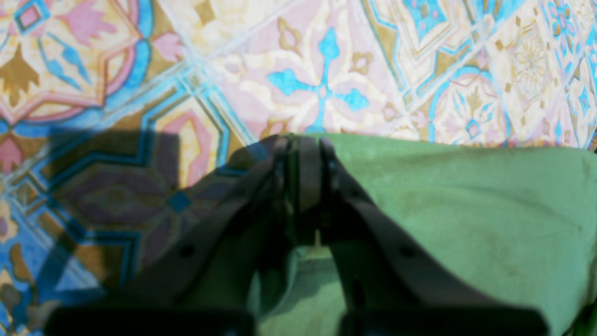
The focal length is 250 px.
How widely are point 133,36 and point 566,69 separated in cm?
33.9

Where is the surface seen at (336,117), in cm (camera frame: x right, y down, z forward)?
(1.9, -3.0, 14.3)

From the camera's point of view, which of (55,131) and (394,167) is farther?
(394,167)

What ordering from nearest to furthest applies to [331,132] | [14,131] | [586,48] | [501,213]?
[14,131], [331,132], [501,213], [586,48]

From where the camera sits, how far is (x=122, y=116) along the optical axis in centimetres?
10.3

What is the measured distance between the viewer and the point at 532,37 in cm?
20.4

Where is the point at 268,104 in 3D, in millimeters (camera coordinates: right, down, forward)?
(-17, -33, 127)

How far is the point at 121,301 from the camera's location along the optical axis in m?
0.050

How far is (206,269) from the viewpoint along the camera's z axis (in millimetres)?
60

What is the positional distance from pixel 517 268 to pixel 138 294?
0.850ft

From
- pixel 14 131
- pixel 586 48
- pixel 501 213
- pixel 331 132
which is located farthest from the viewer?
pixel 586 48

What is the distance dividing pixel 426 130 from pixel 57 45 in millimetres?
191

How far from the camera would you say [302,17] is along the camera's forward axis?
129 millimetres

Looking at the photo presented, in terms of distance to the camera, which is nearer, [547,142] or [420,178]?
[420,178]

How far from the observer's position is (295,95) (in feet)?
0.433

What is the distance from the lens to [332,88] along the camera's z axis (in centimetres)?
14.0

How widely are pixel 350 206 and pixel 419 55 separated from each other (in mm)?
130

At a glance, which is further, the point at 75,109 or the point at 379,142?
the point at 379,142

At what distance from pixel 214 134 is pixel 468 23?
0.187m

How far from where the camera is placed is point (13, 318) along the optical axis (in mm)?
96

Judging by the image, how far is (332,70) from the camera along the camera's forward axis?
0.456 ft

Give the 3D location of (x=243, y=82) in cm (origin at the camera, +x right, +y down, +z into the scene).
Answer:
(-2.8, -4.2, 12.1)

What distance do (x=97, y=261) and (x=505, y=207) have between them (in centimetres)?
25.6
